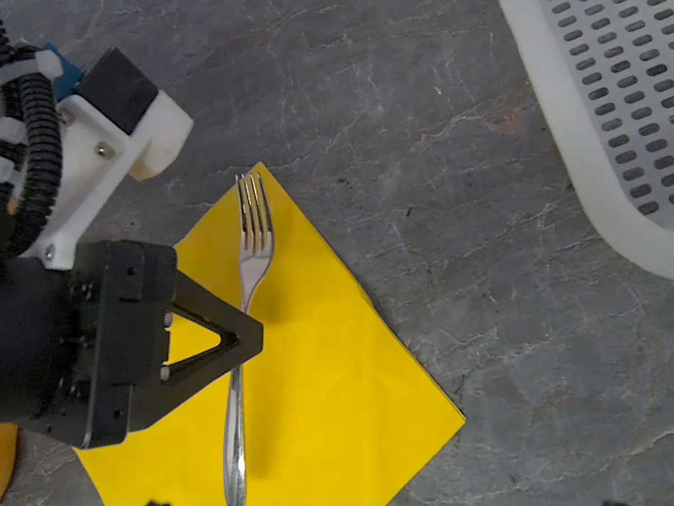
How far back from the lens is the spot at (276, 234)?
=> About 31.3 centimetres
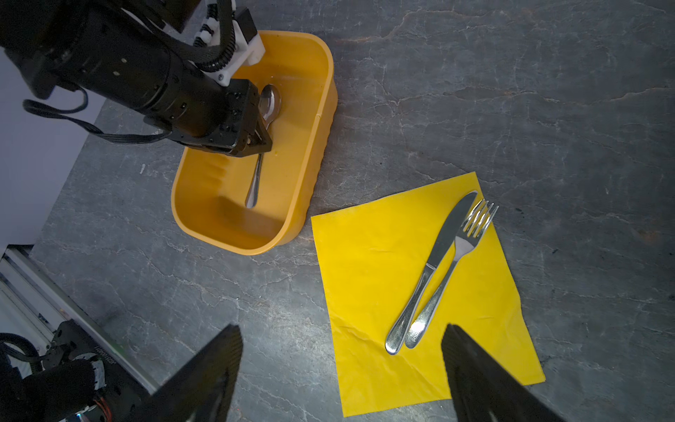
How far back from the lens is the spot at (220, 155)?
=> About 33.9 centimetres
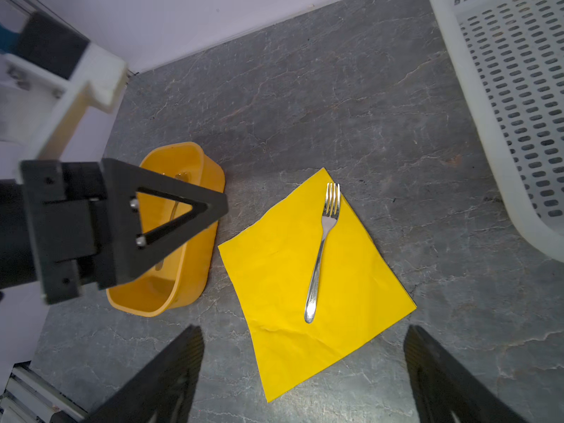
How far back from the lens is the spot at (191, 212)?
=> About 18.4 centimetres
